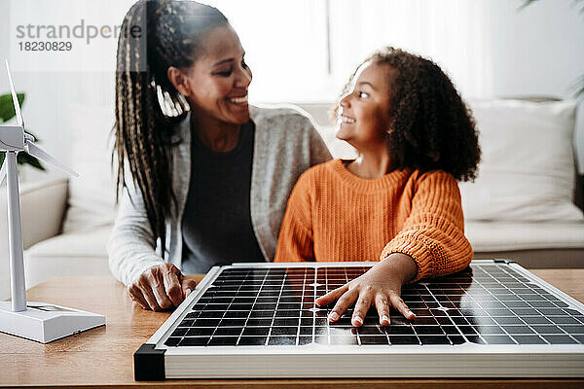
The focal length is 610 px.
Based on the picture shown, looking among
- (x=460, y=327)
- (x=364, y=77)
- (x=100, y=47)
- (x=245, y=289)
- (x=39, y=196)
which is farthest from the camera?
(x=100, y=47)

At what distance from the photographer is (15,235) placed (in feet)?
2.26

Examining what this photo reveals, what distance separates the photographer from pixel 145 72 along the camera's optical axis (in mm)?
1360

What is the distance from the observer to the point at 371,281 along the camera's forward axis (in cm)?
73

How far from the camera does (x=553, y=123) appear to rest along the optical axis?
1.99 meters

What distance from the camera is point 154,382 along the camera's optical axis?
1.78 ft

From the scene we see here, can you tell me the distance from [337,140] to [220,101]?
60 centimetres

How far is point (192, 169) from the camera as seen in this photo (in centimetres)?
139

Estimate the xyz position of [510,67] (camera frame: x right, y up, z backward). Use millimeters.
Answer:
(845, 491, -2363)

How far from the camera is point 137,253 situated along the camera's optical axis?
1.04 m

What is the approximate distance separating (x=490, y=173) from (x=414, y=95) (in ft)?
2.65

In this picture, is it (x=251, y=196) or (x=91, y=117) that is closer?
(x=251, y=196)

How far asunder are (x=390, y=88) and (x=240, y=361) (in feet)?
2.76

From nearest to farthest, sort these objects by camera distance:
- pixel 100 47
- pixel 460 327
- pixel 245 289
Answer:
pixel 460 327, pixel 245 289, pixel 100 47

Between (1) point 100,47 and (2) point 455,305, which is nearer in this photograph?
(2) point 455,305

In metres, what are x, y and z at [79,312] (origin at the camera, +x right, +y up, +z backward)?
(-0.26, -0.14, -0.73)

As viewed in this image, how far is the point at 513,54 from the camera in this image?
2.35 meters

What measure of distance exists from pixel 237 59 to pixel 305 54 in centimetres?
106

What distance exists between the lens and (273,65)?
7.91 ft

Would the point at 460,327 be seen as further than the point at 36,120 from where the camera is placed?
No

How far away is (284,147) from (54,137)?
54.5 inches

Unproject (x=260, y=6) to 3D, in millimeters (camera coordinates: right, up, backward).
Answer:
(-118, 703, -2281)

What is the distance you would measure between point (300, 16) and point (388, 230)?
1.43 meters
